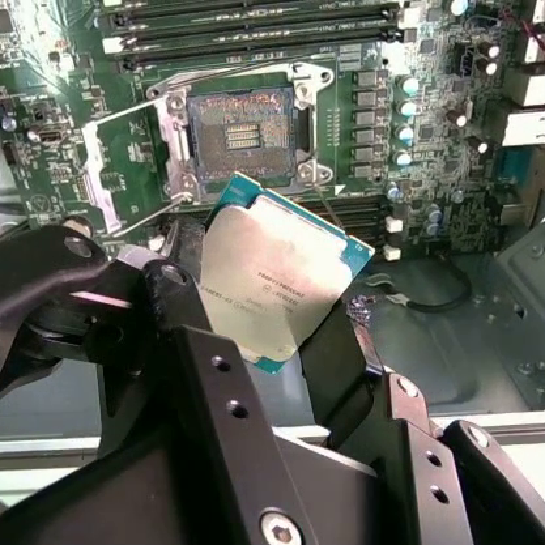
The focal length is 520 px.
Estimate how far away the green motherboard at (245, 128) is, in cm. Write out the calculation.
Actual span ~ 28.0 cm
Edges: (1, 128), (488, 128)
Span in pixels = 488 - 1 = 487 px
Distance = focal length * actual span / span in pixels = 520 * 28.0 / 487 = 29.9 cm
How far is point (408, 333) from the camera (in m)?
0.29
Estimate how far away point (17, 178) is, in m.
0.32
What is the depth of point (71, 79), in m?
0.28
